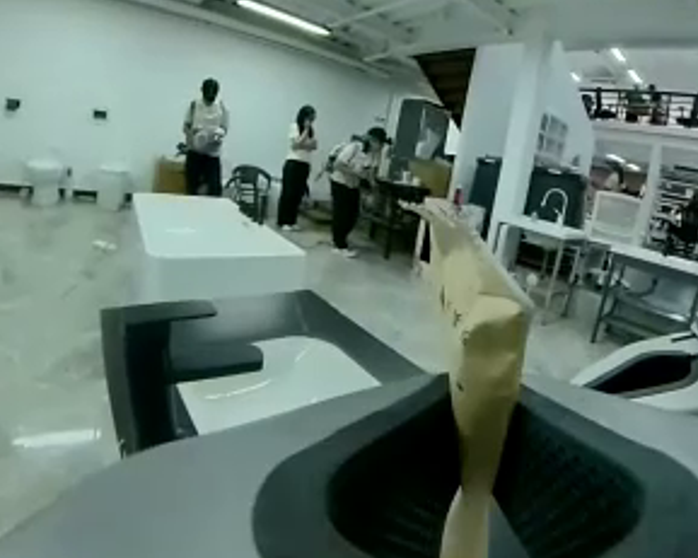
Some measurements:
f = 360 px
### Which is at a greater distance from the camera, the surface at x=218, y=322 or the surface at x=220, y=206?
The surface at x=220, y=206.

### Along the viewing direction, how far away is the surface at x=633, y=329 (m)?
Roughly 2.45 meters.

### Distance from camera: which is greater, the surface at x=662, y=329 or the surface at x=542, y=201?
The surface at x=542, y=201.

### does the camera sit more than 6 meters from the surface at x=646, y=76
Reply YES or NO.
NO.

